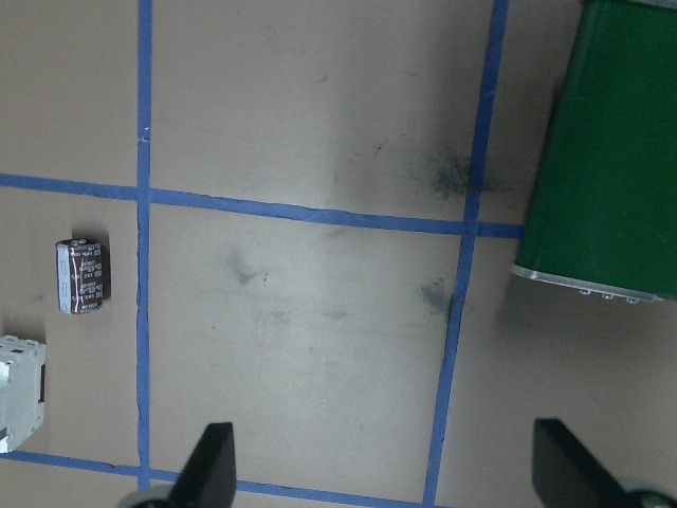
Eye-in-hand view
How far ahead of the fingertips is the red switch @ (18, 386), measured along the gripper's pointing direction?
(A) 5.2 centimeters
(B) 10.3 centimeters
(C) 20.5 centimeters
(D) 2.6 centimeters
(C) 20.5 centimeters
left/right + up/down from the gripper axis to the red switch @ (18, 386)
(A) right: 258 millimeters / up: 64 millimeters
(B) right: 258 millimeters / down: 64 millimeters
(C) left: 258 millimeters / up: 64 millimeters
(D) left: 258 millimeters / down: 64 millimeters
(D) left: 258 millimeters / down: 64 millimeters
